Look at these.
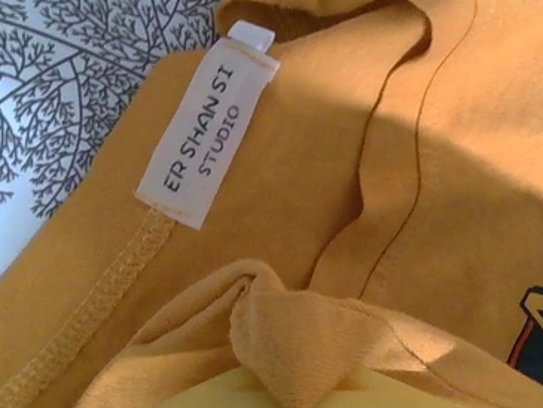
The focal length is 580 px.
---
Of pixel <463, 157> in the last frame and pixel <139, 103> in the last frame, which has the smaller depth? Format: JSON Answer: {"estimate": "pixel <139, 103> in the last frame"}
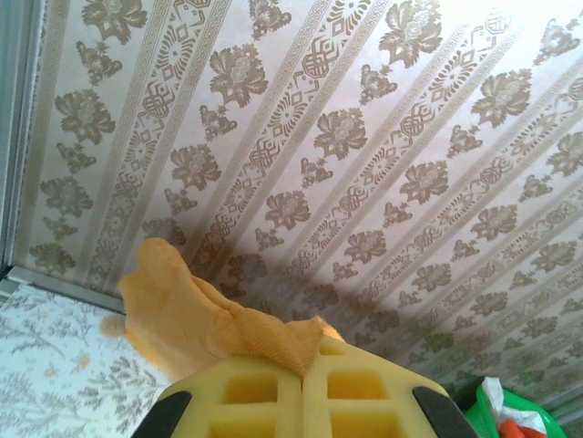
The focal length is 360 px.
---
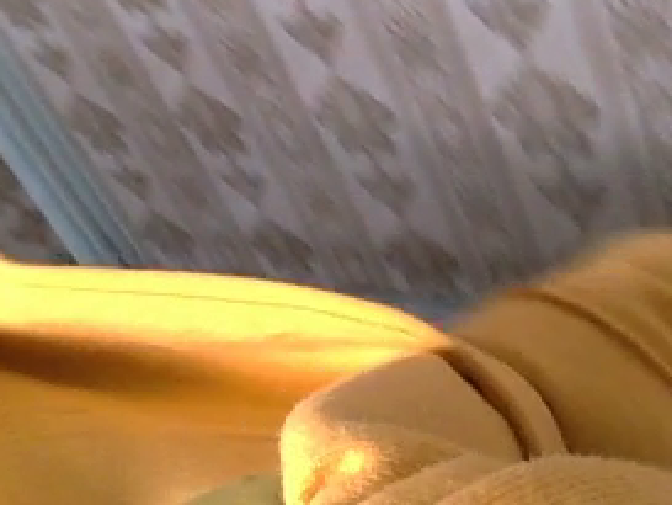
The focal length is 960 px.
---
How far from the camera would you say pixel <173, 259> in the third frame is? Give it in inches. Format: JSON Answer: {"estimate_in": 36.8}
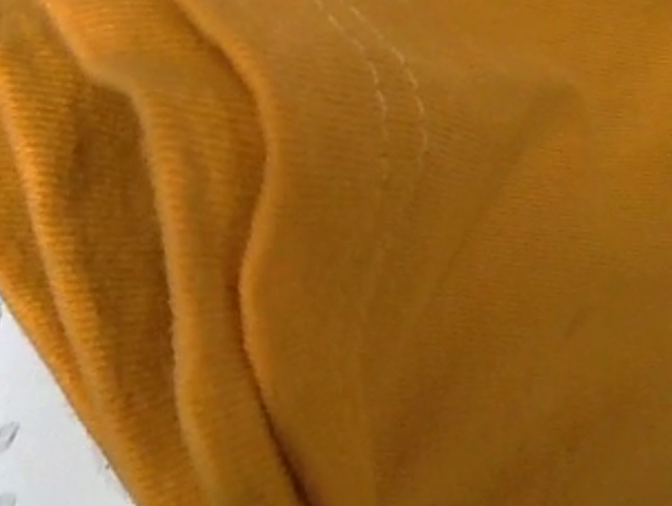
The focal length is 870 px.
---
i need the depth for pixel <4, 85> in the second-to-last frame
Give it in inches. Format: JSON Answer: {"estimate_in": 32.7}
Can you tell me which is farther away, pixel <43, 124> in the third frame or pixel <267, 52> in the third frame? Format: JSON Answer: {"estimate": "pixel <43, 124> in the third frame"}
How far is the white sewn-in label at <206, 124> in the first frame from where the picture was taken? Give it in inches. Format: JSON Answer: {"estimate_in": 5.0}
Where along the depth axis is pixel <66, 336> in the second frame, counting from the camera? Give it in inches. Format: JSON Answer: {"estimate_in": 20.4}
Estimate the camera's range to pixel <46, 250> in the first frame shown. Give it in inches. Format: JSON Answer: {"estimate_in": 5.4}
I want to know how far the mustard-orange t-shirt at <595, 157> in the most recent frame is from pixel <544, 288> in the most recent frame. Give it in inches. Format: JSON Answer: {"estimate_in": 0.9}
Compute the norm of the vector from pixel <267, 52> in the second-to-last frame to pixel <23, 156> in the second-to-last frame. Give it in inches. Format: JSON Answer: {"estimate_in": 12.7}
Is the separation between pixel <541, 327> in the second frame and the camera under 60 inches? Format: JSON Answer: {"estimate": true}
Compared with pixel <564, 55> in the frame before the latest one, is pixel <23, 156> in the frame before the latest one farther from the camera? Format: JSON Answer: {"estimate": true}
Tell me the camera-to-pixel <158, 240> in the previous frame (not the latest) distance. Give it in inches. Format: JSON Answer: {"estimate_in": 36.3}
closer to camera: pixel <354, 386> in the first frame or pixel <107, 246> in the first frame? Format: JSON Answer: {"estimate": "pixel <354, 386> in the first frame"}
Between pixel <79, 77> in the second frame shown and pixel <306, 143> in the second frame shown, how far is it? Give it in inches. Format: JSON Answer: {"estimate_in": 10.8}
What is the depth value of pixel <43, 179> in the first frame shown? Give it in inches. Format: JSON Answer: {"estimate_in": 5.3}
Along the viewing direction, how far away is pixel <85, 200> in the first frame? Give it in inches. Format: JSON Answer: {"estimate_in": 5.3}
